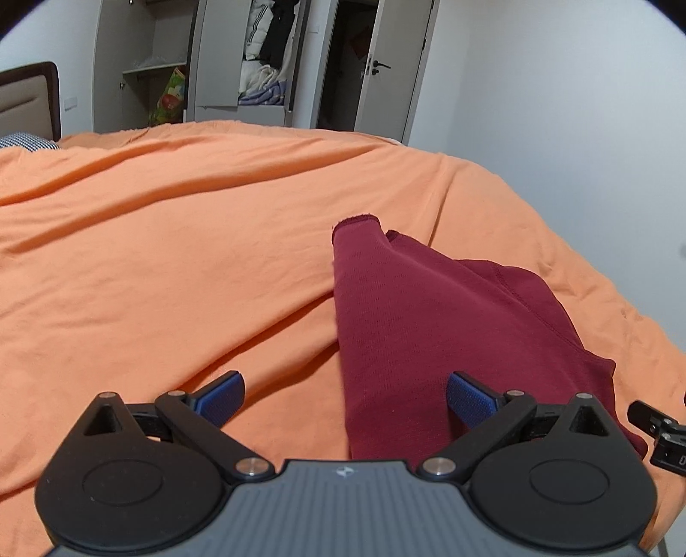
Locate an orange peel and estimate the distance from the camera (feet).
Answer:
I can't find the orange peel in this picture.
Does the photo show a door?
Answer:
yes
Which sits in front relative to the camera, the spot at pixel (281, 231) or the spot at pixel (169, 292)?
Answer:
the spot at pixel (169, 292)
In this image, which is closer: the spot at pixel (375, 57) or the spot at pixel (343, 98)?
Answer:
the spot at pixel (375, 57)
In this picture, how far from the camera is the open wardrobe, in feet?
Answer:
7.3 ft
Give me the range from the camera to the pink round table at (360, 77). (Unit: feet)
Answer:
I can't spot any pink round table.
